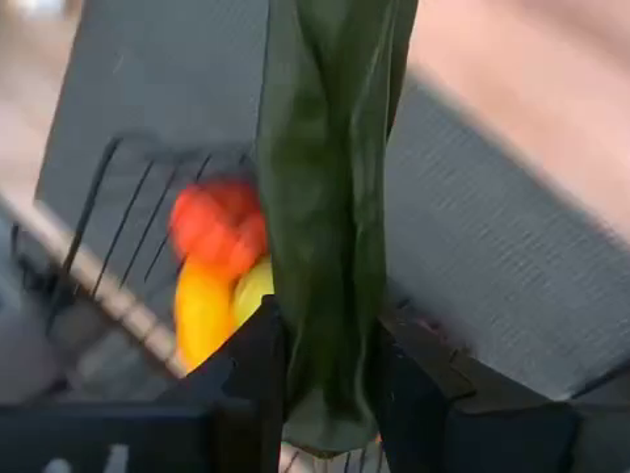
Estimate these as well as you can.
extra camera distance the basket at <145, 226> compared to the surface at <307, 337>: 32.3 cm
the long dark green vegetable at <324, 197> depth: 8.6 cm
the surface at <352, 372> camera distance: 9.5 cm
